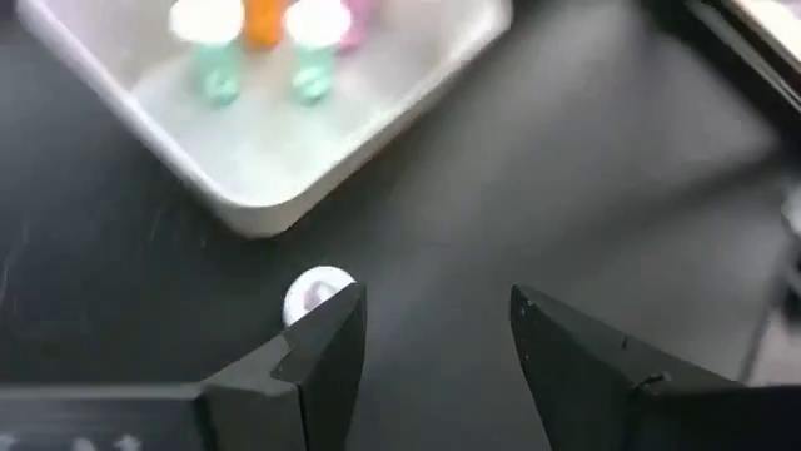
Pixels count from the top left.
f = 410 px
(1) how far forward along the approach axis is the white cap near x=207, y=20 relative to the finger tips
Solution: ~12.7 cm
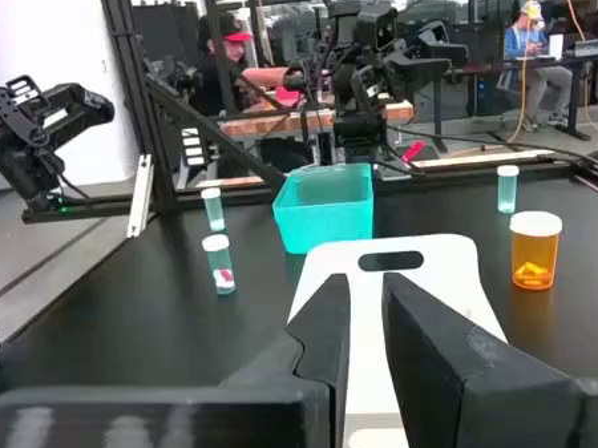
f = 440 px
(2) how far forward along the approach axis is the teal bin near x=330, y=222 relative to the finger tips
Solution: ~39.3 cm
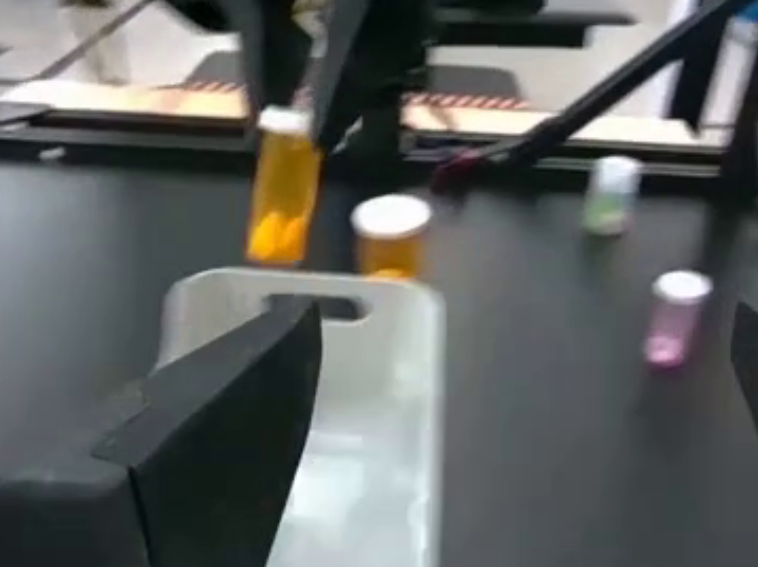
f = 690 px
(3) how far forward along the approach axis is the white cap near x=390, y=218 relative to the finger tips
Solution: ~33.6 cm
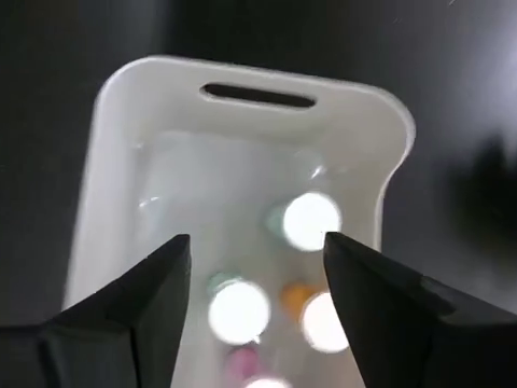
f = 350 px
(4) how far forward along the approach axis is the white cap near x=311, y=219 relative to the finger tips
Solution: ~5.1 cm
